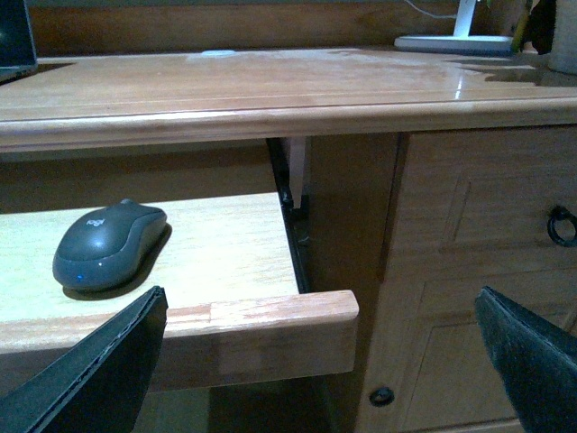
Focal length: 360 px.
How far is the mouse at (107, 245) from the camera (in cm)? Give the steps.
Physical span ~ 5.0 cm
Edge pixels: (75, 223), (138, 266)
Span in pixels = sqrt((138 - 75)**2 + (266 - 223)**2) = 76 px
Depth = focal length * physical span / span in pixels = 360 * 5.0 / 76 = 23.7 cm
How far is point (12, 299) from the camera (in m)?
0.22
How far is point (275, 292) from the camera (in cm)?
22.1
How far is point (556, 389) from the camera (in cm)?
7.5
